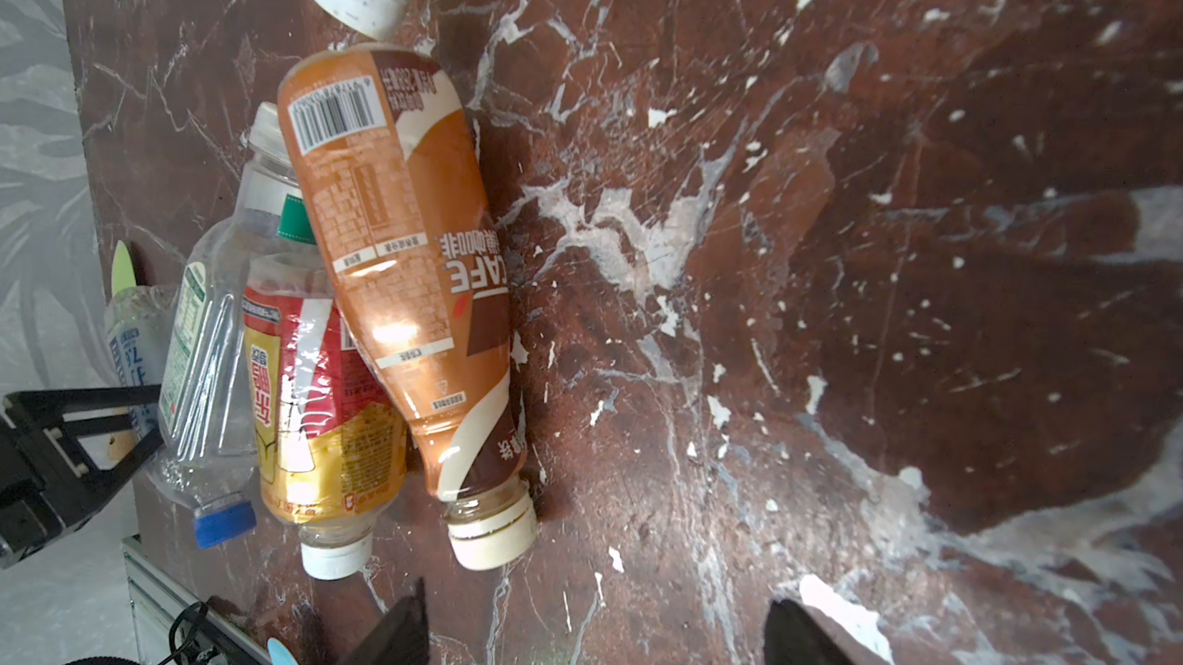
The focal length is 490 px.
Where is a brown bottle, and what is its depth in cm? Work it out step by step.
Location: (375, 130)
Endpoints: (349, 327), (506, 281)
Size in the image = sqrt((506 - 349)^2 + (327 - 281)^2) = 164 px
Actual size ≈ 5.2 cm
Distance = focal length * actual size / size in the image = 490 * 5.2 / 164 = 15.5 cm
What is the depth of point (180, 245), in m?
0.38
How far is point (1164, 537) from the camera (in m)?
0.10
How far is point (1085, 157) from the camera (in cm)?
10.0
